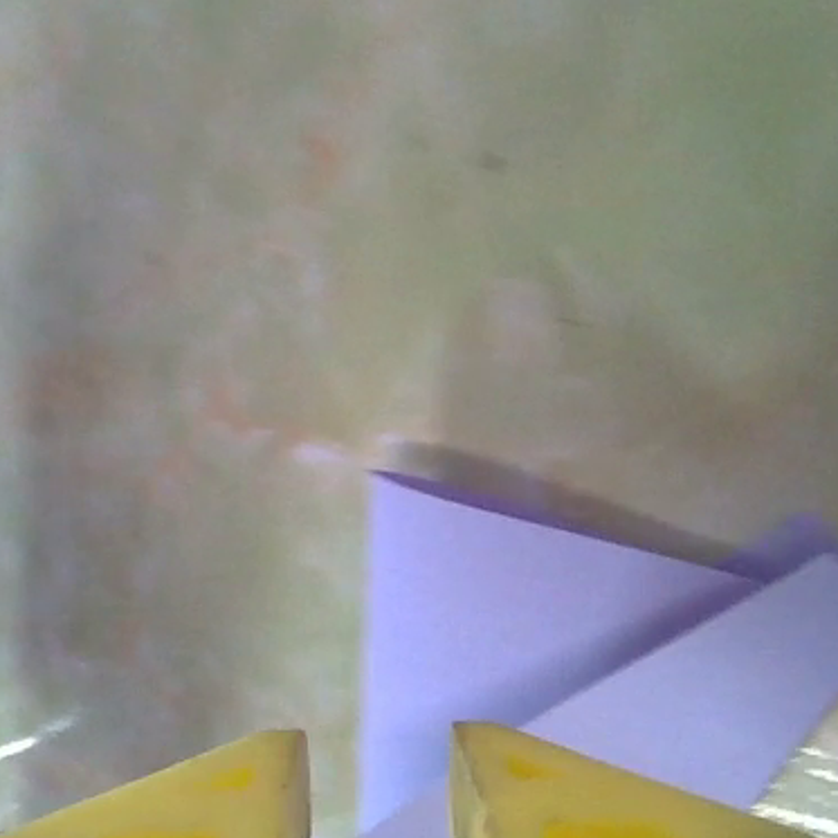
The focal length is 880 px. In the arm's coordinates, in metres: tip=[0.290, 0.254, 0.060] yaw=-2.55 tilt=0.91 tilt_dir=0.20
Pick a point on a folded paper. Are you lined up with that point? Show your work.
Folded paper: pixel (535, 625)
Going straight down, the gripper lands at: (629, 650)
Offset right in the picture: about -0.020 m
Offset up in the picture: about -0.002 m
Picture right, in the arm's axes = (cos(yaw), sin(yaw)) = (cos(-2.55), sin(-2.55)) = (-0.830, -0.558)
Picture up, in the arm's axes = (-sin(yaw), cos(yaw)) = (0.558, -0.830)
Move = offset right * picture right + offset up * picture up = -0.020 * (-0.830, -0.558) + (-0.002) * (0.558, -0.830) = (0.015, 0.013) m
Goal = tip + move = (0.290, 0.254) + (0.015, 0.013) = (0.305, 0.267) m
Distance to move = sqrt(0.015^2 + 0.013^2) = 0.01985 m
Lined up (within 0.02 m)? 0.01985 < 0.02, so yes
